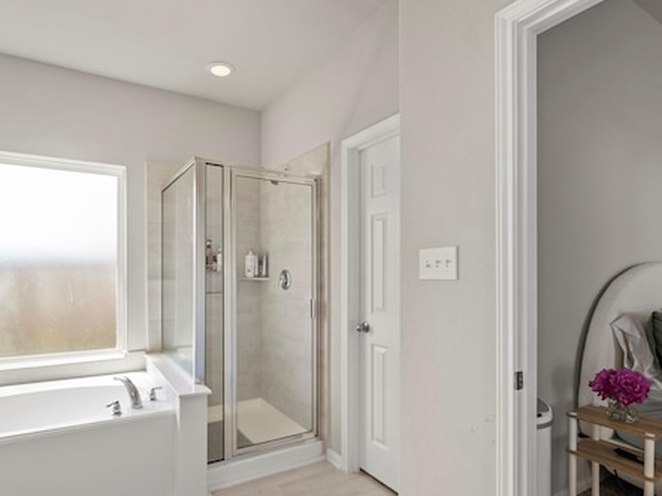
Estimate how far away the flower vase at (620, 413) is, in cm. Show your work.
Edges: (607, 409), (635, 416)
Physical span ≈ 12.8 cm
Span in the image = √((635 − 607)² + (416 − 409)²) = 29 px
Focal length ≈ 400 px
Depth = focal length × physical span / span in the image = 400 × 12.8 / 29 = 176.6 cm
